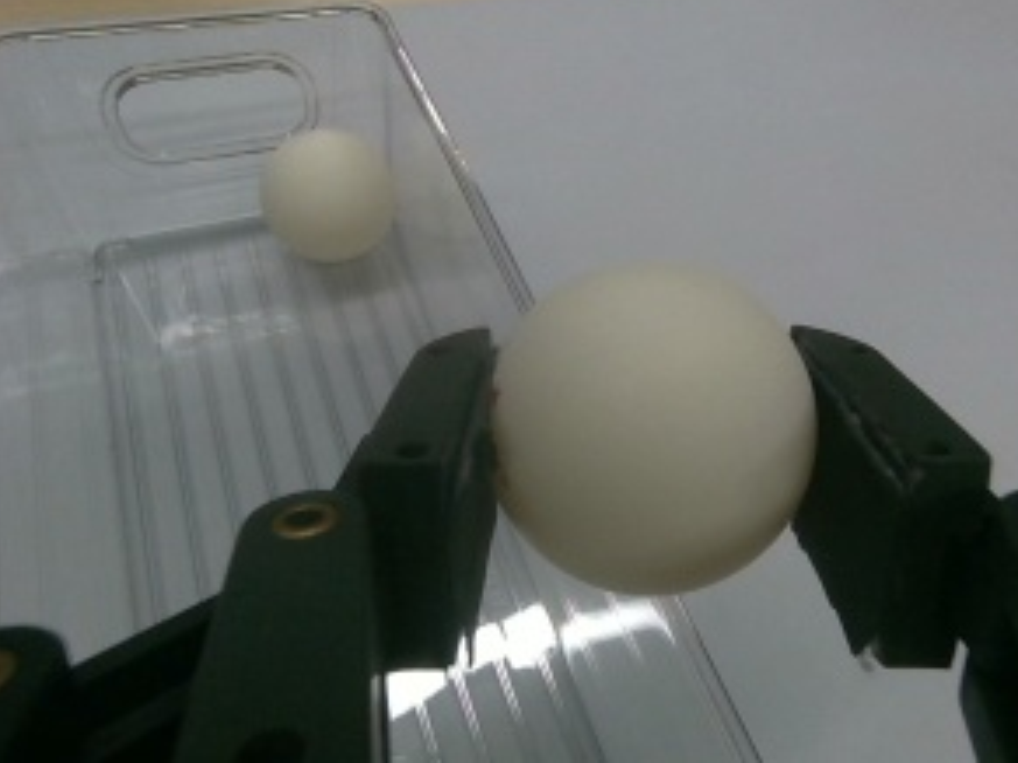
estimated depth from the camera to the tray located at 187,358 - 22.2cm
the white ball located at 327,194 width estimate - 3.8cm
